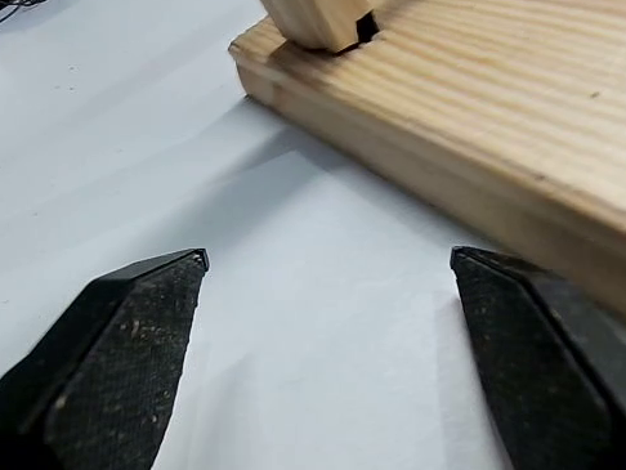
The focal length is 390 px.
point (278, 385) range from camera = 10.1 cm.
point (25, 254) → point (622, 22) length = 23.9 cm.
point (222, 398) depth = 10.3 cm.
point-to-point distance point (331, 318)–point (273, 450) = 3.5 cm.
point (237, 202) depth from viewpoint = 15.2 cm.
